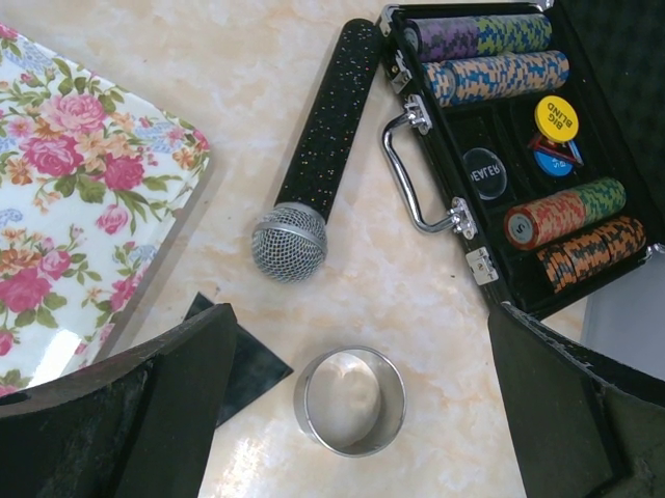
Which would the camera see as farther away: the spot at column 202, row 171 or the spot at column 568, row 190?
the spot at column 568, row 190

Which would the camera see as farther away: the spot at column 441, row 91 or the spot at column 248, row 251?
the spot at column 441, row 91

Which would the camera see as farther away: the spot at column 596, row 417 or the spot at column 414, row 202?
the spot at column 414, row 202

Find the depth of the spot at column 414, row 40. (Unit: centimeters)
38.8 centimetres

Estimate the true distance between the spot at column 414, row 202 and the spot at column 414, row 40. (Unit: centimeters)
14.4 centimetres

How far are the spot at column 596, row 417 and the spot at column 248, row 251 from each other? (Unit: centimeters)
27.6 centimetres

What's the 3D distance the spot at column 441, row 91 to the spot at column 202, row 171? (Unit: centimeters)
20.9 centimetres

